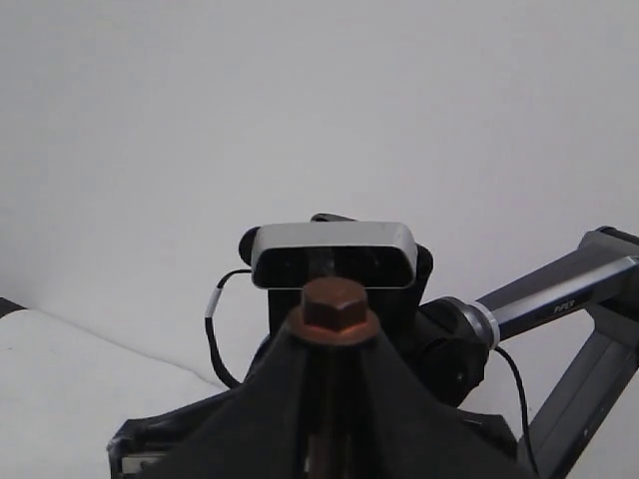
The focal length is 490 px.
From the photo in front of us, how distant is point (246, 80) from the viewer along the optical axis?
0.68m

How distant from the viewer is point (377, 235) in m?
0.21

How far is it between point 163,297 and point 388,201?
380 mm

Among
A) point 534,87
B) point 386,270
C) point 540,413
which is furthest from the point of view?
point 534,87

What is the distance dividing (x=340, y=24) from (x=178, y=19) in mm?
224

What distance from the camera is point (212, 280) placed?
0.75 metres

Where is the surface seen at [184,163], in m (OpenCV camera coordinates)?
(-0.199, -0.080, 0.720)

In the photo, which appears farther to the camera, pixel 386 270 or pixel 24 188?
pixel 24 188

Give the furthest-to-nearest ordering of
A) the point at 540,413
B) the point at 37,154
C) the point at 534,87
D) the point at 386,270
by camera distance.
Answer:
the point at 37,154, the point at 534,87, the point at 540,413, the point at 386,270

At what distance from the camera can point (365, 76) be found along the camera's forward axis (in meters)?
0.66

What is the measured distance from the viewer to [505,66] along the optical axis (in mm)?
635

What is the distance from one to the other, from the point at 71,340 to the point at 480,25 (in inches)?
28.92

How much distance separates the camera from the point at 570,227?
658mm

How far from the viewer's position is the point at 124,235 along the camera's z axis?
755mm

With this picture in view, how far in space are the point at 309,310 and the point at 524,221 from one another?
62.7 centimetres

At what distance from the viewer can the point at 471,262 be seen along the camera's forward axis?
26.94 inches

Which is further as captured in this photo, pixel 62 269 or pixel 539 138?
pixel 62 269

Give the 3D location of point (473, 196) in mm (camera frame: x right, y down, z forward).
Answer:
(207, -30, 668)

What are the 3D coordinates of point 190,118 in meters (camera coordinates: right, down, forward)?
(-0.186, -0.143, 0.706)

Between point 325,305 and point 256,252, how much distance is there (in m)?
0.12

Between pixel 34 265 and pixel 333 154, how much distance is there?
508 mm

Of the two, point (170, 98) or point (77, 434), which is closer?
point (77, 434)

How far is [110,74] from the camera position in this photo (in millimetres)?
710
